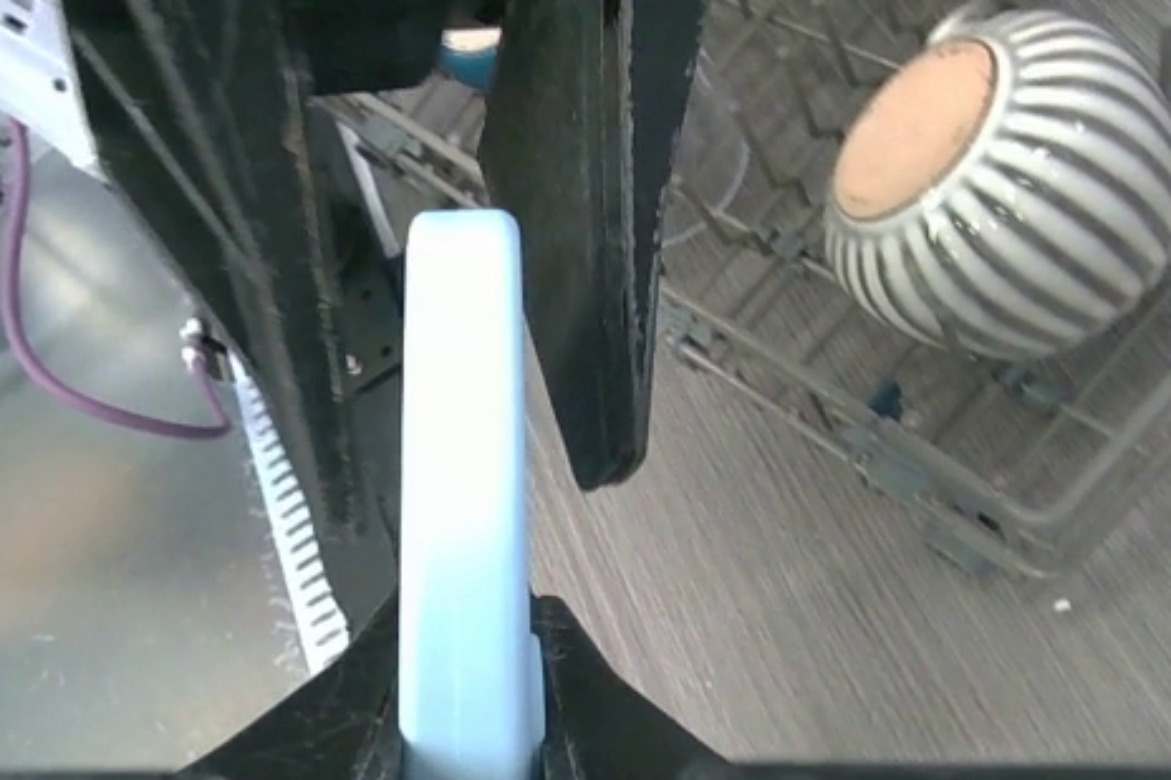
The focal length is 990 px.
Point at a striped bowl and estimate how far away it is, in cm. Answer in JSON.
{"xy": [1005, 167], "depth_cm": 27.1}
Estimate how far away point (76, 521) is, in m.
0.629
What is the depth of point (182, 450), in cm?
59.9
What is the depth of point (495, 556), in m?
0.094
